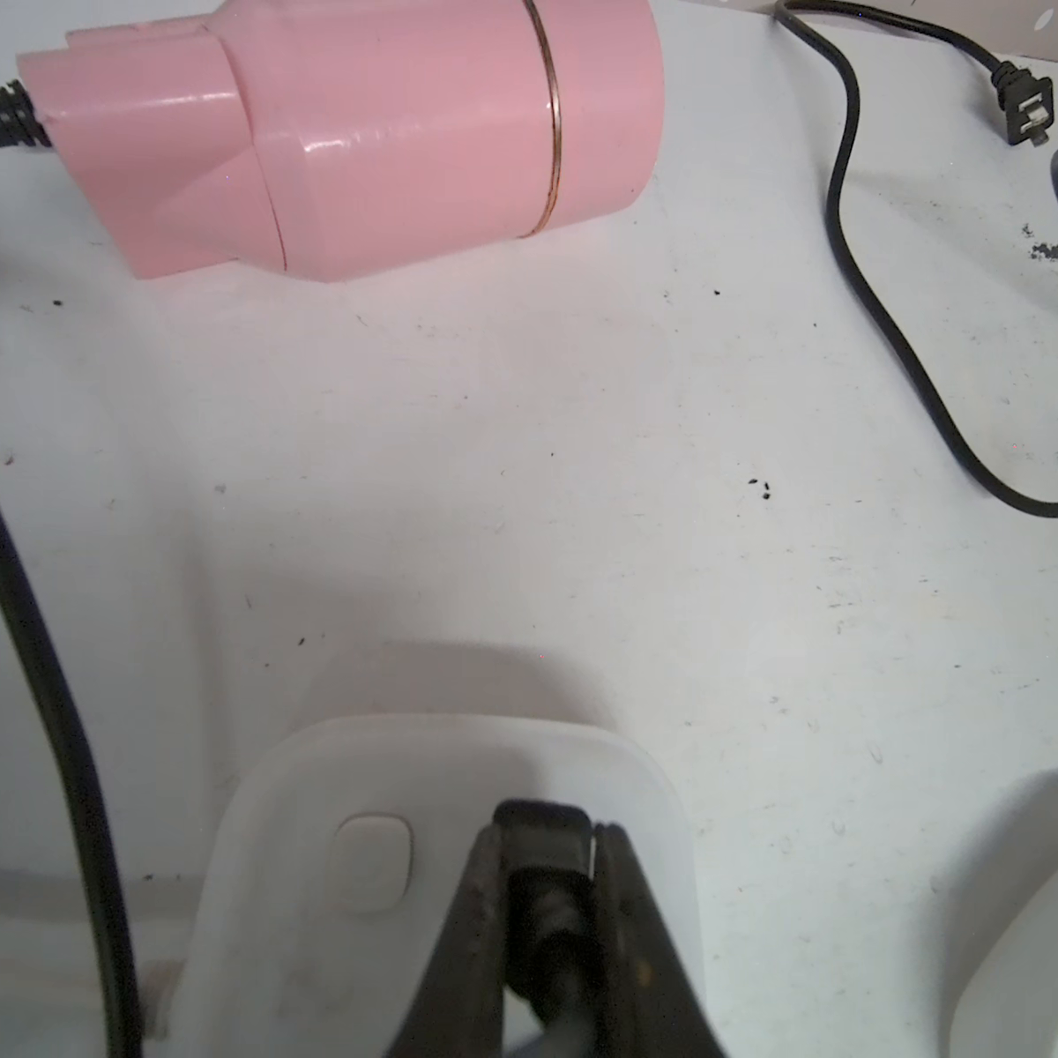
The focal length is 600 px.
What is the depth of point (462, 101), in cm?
15.4
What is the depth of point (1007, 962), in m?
0.15
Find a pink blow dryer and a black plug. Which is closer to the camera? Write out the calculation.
Pink blow dryer: at (307, 137), depth ≈ 14.4 cm
Black plug: at (1024, 93), depth ≈ 29.6 cm
Depths: 14.4 < 29.6
Answer: pink blow dryer
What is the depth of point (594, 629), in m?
0.17
